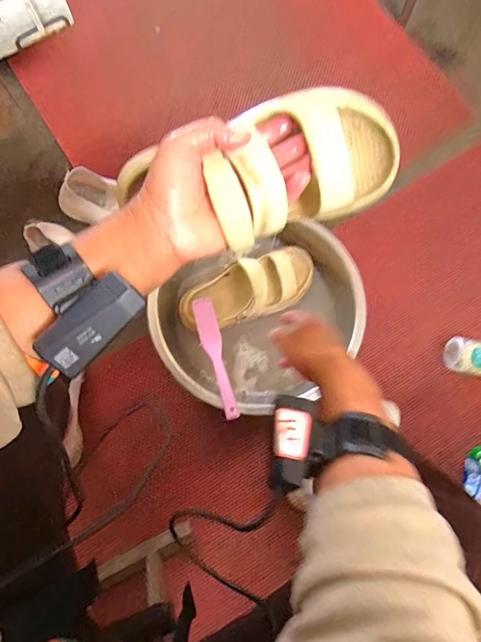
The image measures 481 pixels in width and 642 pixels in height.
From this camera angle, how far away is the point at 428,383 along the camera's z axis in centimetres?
77.0

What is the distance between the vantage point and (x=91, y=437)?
0.683 meters

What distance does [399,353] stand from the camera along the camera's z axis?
2.564 feet

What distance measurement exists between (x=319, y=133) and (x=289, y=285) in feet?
1.291

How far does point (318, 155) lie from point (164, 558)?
2.184 ft

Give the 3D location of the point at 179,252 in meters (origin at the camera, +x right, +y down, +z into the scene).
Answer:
(-0.047, -0.053, 0.292)

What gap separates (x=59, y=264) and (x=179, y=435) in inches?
21.18

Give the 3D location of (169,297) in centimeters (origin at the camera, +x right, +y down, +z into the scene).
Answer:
(-13.9, -4.7, 73.6)

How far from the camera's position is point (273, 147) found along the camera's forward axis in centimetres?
33.4

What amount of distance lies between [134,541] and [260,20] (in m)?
1.615

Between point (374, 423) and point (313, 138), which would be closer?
point (374, 423)

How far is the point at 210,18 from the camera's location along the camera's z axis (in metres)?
1.198

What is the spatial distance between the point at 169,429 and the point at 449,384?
0.574 m

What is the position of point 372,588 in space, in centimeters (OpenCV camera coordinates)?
(6.9, 14.1, 19.8)

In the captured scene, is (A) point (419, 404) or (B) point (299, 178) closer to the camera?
(B) point (299, 178)

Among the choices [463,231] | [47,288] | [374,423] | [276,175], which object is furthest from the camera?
[463,231]

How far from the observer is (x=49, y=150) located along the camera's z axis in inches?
32.91

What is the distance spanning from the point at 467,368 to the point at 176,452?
580 mm

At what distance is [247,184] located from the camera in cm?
30.9

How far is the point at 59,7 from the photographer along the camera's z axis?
1.992ft

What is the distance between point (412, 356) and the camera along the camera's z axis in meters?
0.786

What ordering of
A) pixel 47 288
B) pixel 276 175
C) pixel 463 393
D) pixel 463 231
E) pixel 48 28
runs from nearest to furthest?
pixel 47 288 < pixel 276 175 < pixel 48 28 < pixel 463 393 < pixel 463 231

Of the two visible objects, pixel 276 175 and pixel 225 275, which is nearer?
pixel 276 175
